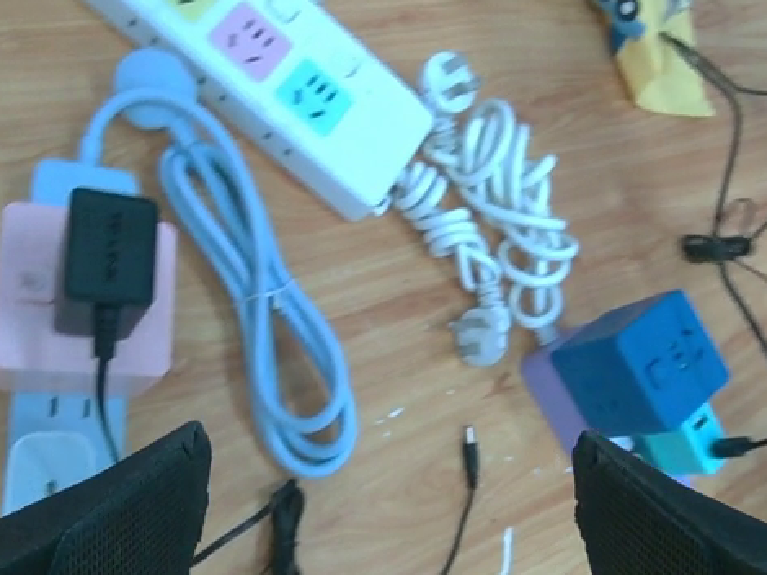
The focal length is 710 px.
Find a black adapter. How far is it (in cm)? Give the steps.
Pixel: (105, 296)
Endpoints: (97, 357), (116, 195)
Size in pixels = √((116 − 97)² + (357 − 195)²) = 163 px
Actual size ≈ 4.8 cm
Distance = focal length × actual size ÷ size in pixels = 710 × 4.8 ÷ 163 = 20.9 cm
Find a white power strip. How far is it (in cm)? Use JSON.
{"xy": [297, 84], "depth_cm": 36.7}
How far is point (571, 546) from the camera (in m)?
0.430
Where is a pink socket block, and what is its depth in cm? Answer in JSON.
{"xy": [38, 360], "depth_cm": 23.6}
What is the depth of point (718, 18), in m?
0.612
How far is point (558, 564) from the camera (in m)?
0.423
